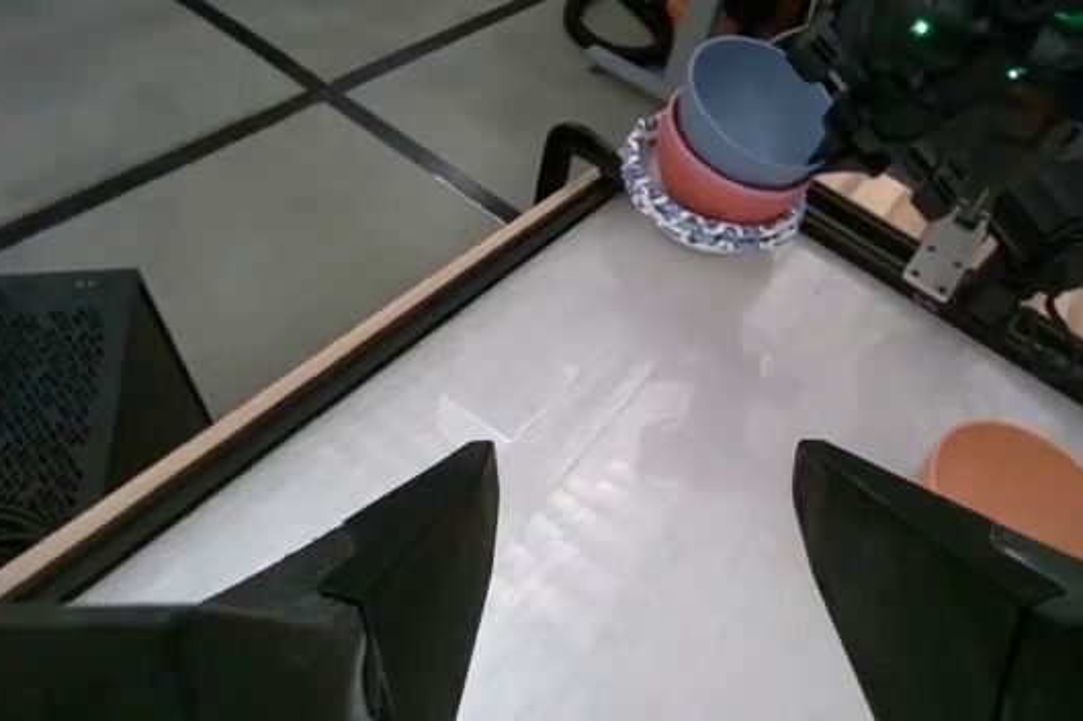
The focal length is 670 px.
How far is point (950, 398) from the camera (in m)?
0.62
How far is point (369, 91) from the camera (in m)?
2.18
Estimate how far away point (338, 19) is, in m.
2.42
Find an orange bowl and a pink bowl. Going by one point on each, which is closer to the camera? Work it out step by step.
Orange bowl: at (1000, 472), depth ~ 50.8 cm
Pink bowl: at (709, 195), depth ~ 58.9 cm
Comparison: 50.8 < 58.9
Answer: orange bowl
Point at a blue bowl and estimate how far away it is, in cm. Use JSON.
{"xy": [754, 109], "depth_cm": 63.3}
